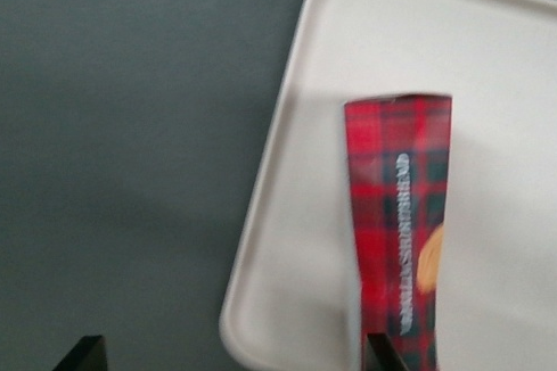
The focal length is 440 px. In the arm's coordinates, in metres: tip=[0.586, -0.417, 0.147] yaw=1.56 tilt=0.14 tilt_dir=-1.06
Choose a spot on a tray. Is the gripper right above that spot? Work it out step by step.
Tray: at (513, 88)
Spot straight below the gripper: (270, 228)
Offset right in the image ≈ 0.142 m
Offset up in the image ≈ 0.089 m
Image right, in the arm's axes = (cos(yaw), sin(yaw)) = (cos(1.56), sin(1.56)) = (0.011, 1.000)
Image up, in the arm's axes = (-sin(yaw), cos(yaw)) = (-1.000, 0.011)
Move = offset right × image right + offset up × image up = 0.142 × (0.011, 1.000) + 0.089 × (-1.000, 0.011) = (-0.087, 0.143) m
Goal = tip + move = (0.586, -0.417) + (-0.087, 0.143) = (0.499, -0.274) m
Distance to move = √((-0.087)² + 0.143²) = 0.167 m
Lined up (within 0.02 m)? 0.167 ≥ 0.02, so no
